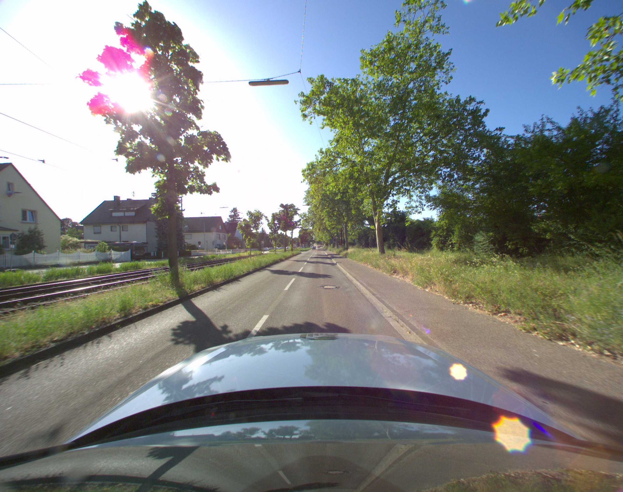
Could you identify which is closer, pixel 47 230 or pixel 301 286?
pixel 301 286

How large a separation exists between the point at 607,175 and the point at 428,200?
755 centimetres

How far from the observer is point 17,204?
23757mm

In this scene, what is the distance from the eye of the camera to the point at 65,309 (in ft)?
15.8

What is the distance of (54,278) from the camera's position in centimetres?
1171

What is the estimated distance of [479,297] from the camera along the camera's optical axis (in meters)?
4.88

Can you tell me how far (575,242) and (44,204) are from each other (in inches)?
1747

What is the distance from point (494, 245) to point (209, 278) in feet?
48.5

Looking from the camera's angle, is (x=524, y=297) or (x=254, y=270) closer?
(x=524, y=297)

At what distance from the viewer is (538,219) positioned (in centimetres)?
1181

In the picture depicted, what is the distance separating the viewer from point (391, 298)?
6.40 meters

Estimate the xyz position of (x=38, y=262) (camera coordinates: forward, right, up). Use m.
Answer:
(20.44, -24.37, -1.55)

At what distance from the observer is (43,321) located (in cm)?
359

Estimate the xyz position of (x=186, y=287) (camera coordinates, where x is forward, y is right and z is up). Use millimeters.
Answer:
(7655, -4237, -1399)

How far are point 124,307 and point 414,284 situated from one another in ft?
26.8

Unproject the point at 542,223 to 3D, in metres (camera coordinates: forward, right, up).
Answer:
(11.27, 10.94, 1.00)

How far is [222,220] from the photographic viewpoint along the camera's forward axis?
244ft

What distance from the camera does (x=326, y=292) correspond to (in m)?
7.64

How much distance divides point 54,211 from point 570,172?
43568mm

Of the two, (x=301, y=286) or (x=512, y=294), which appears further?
(x=301, y=286)

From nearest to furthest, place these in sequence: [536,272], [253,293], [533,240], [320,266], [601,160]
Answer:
[536,272], [253,293], [601,160], [533,240], [320,266]

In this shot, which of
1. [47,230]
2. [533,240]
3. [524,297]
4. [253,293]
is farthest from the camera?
[47,230]

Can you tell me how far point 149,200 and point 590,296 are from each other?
2207 inches
